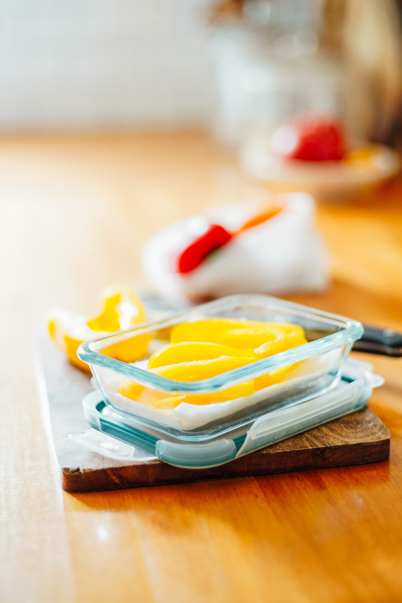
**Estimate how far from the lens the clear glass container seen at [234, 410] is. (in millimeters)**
659

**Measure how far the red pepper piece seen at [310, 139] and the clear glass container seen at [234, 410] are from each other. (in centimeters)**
88.5

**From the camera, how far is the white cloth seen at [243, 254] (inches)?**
40.0

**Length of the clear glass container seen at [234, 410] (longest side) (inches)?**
6.7

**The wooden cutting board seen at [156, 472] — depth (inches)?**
25.8

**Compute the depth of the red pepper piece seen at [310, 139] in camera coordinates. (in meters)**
1.481

